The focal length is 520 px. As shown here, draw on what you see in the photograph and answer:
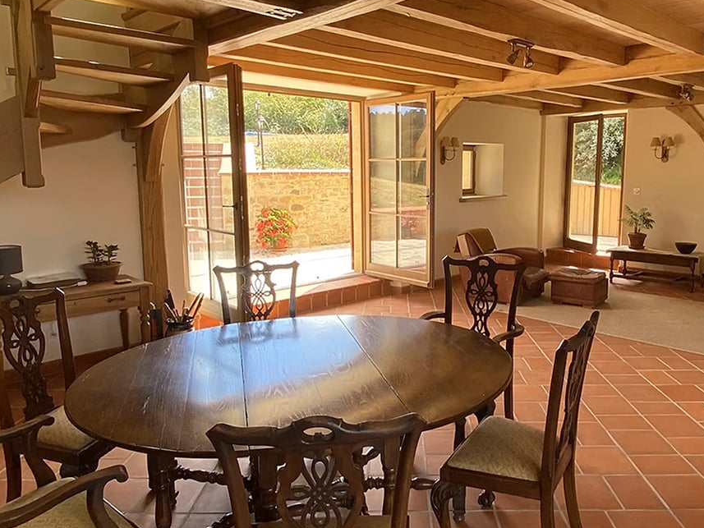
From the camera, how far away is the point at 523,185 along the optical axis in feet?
25.0

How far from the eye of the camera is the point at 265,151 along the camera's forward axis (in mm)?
8565

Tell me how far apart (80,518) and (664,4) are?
11.6ft

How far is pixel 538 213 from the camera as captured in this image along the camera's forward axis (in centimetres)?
796

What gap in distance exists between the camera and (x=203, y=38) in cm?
274

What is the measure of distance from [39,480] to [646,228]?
24.1ft

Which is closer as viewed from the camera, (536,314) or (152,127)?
(152,127)

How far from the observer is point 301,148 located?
9127 millimetres

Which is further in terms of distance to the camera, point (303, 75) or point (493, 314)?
point (493, 314)

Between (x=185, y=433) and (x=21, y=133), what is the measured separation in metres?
2.00

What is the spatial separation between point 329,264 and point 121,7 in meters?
4.20

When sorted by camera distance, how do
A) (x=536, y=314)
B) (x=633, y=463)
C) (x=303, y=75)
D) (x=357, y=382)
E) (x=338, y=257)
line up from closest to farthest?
(x=357, y=382)
(x=633, y=463)
(x=303, y=75)
(x=536, y=314)
(x=338, y=257)

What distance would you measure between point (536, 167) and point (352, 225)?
3.31 meters

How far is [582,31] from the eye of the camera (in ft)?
11.4

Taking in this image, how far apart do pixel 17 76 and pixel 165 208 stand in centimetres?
174

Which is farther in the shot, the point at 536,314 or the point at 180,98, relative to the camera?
the point at 536,314

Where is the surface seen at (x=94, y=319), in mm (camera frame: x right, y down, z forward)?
(-1937, 395, 3871)

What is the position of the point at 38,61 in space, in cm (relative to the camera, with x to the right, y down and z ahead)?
(-146, -94, 228)

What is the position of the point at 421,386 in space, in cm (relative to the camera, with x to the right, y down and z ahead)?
(22, 40, 182)

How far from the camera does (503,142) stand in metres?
7.13

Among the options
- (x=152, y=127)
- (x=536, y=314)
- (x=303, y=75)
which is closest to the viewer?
(x=152, y=127)

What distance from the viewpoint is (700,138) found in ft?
21.8

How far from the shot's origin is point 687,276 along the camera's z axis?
651 centimetres
